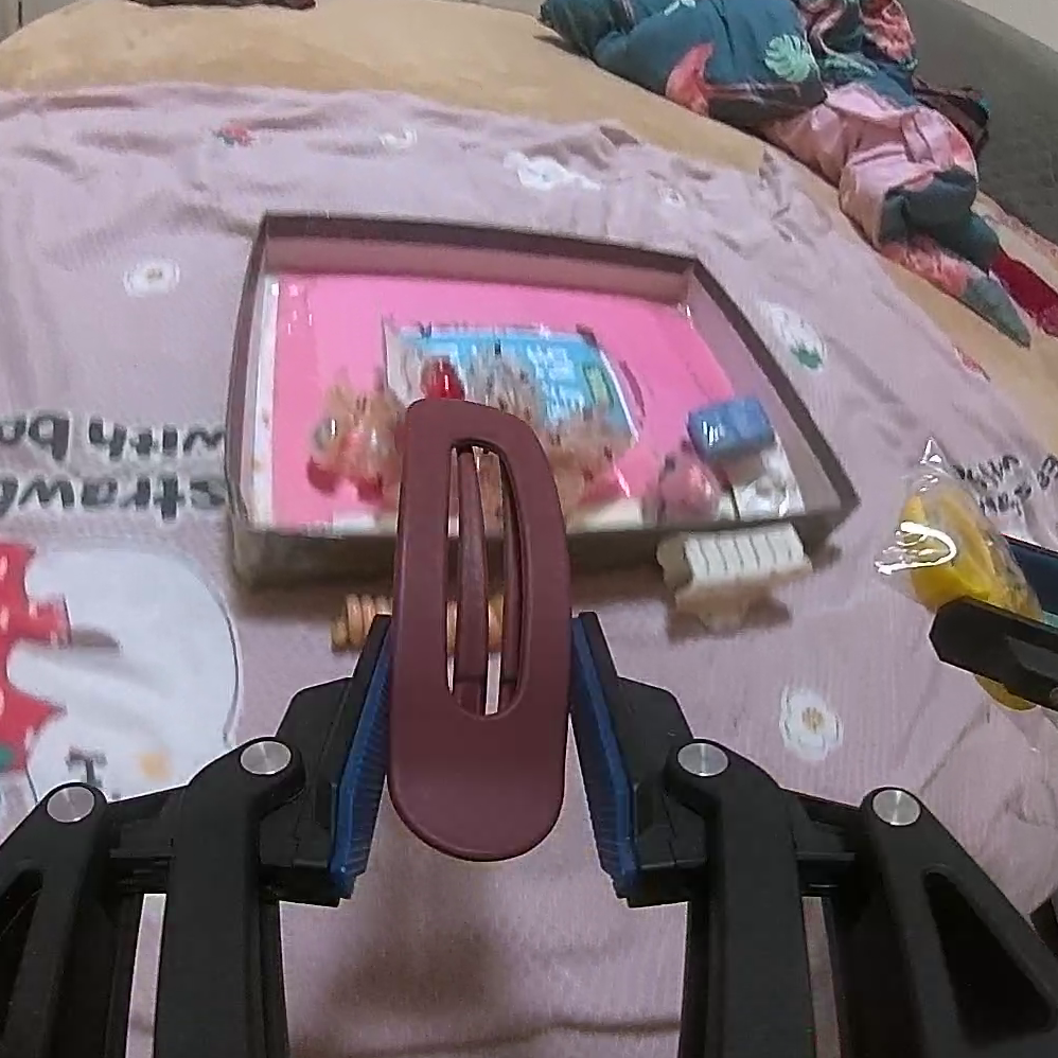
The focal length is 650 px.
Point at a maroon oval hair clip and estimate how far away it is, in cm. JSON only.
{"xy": [472, 777], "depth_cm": 9.4}
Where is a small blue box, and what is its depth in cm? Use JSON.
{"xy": [732, 428], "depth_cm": 32.8}
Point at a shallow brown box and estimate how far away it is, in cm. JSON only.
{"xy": [289, 242], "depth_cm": 36.6}
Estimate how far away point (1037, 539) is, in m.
0.387
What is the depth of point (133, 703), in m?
0.195
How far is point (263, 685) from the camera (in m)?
0.216
